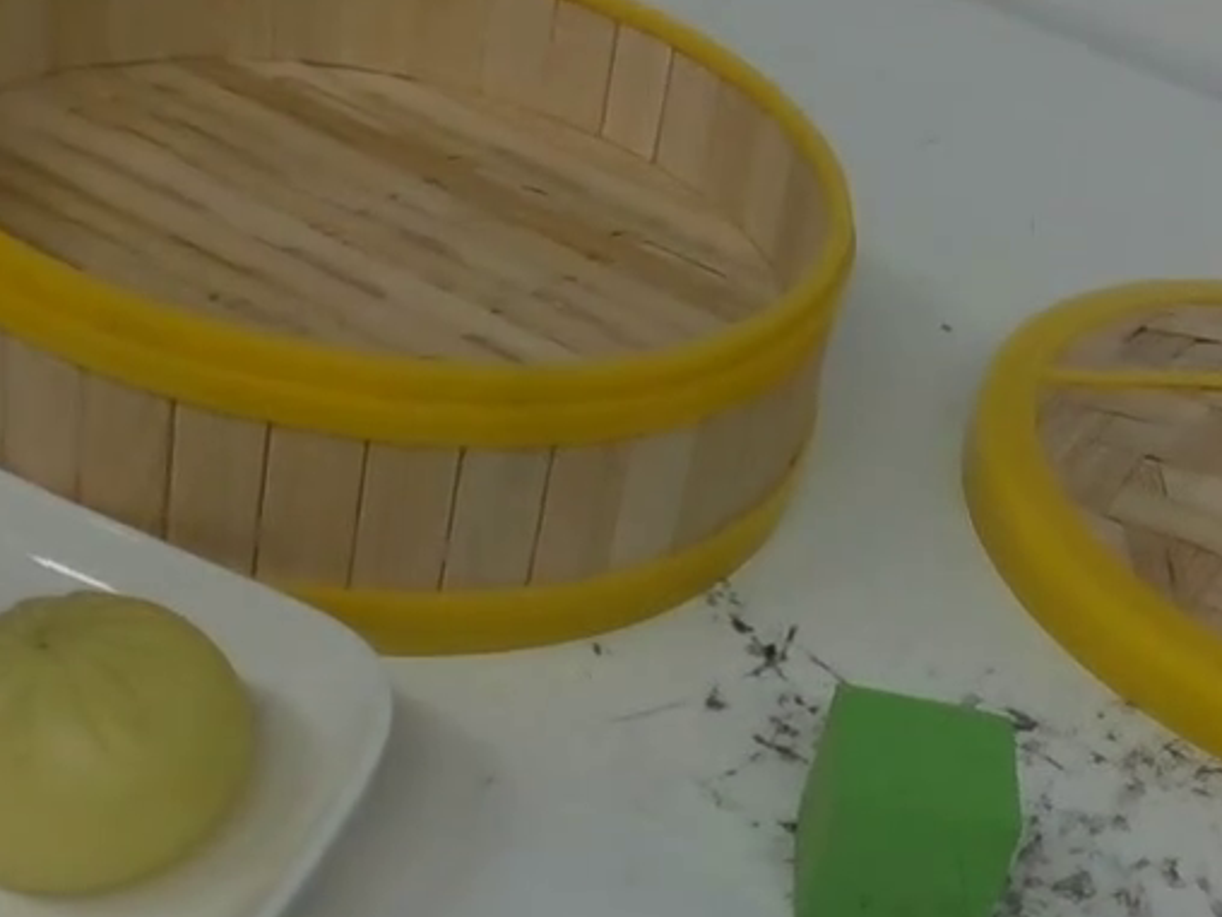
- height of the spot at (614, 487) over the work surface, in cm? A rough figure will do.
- 4 centimeters
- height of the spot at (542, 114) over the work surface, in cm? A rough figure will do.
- 3 centimeters
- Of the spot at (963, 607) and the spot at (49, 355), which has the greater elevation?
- the spot at (49, 355)
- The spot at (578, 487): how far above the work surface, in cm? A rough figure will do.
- 4 centimeters
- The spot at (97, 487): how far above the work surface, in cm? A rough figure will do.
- 2 centimeters
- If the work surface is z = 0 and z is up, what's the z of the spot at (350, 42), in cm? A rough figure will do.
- 3 centimeters
